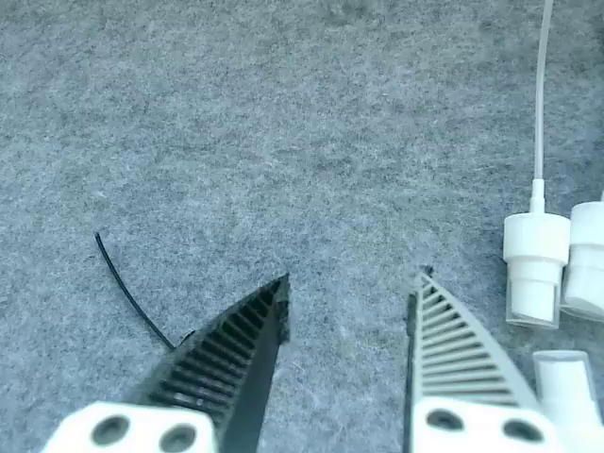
> Is the spray tops near column 533, row 263 or the surface at column 117, row 309 the nearer one?
the spray tops near column 533, row 263
> quick q: the surface at column 291, row 439 farther from cam than the surface at column 532, row 119? (yes/no)
no
> What's the depth of the surface at column 55, row 172 in this frame? Measure in inches.
8.6 in
> What distance separates the surface at column 123, row 109 from the camera? Measure in inches.
8.9 in
> Given the surface at column 76, row 205 and the surface at column 98, row 427, return the one farther from the camera.
the surface at column 76, row 205
> need distance the spray tops near column 533, row 263 to the surface at column 55, row 172
Measure in inches.
8.8 in
